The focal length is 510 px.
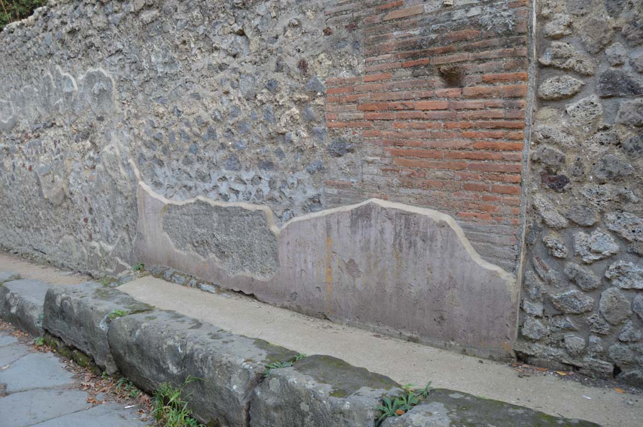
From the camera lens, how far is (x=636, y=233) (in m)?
2.21

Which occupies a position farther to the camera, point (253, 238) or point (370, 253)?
point (253, 238)

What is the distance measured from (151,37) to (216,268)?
2050mm

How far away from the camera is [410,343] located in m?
2.86

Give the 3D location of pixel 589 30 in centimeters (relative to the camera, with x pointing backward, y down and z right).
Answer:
(-227, -81, 119)

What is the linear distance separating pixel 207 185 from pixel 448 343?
225 cm

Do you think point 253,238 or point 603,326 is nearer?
point 603,326

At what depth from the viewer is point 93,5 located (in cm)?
481

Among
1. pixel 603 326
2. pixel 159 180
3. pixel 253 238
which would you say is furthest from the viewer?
pixel 159 180

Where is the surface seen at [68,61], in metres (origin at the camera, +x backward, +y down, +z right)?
(-5.28, -1.58, -2.62)

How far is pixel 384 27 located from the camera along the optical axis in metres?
2.81

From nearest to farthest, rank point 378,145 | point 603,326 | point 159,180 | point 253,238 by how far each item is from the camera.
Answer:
point 603,326, point 378,145, point 253,238, point 159,180

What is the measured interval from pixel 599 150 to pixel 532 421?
48.0 inches

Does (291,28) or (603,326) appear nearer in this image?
(603,326)

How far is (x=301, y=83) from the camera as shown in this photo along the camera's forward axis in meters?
3.30

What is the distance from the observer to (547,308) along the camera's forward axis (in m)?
2.49

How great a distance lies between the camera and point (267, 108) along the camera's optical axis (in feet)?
11.6

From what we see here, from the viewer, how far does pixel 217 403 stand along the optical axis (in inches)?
101

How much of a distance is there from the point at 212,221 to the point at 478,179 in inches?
87.0

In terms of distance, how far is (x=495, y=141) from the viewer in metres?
2.48

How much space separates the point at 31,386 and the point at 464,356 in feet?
8.78

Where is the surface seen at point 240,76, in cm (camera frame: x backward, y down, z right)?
(-369, -99, -59)

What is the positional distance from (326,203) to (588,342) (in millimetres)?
1633
